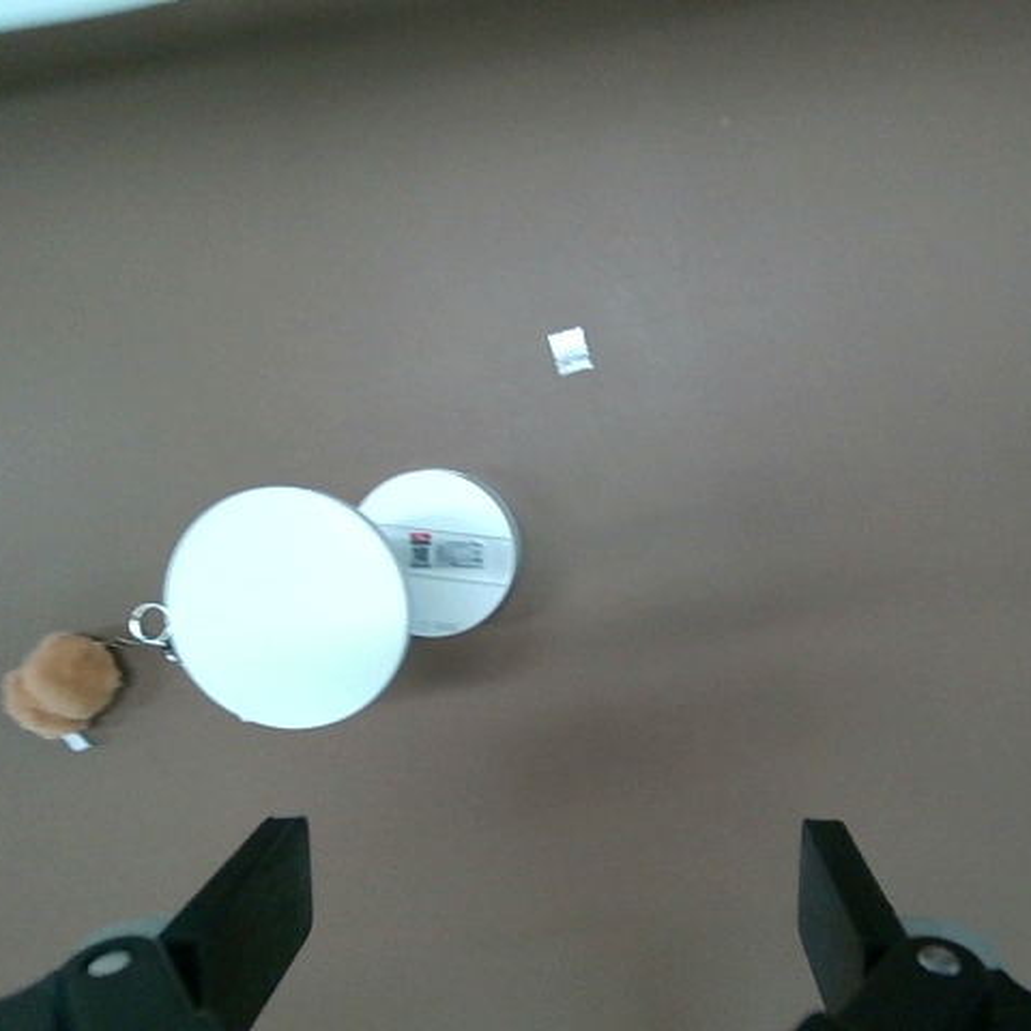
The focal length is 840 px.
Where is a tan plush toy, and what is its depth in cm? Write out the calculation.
Location: (67, 681)
Endpoints: (22, 726), (104, 644)
Apparent span = √((104 − 22)² + (726 − 644)²) = 116 px
Physical span ≈ 7.8 cm
Depth = focal length × physical span / apparent span = 840 × 7.8 / 116 = 56.5 cm
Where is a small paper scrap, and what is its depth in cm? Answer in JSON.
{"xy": [568, 344], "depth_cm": 59.3}
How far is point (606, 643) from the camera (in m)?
0.61
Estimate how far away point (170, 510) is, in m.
0.61
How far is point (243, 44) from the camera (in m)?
0.57
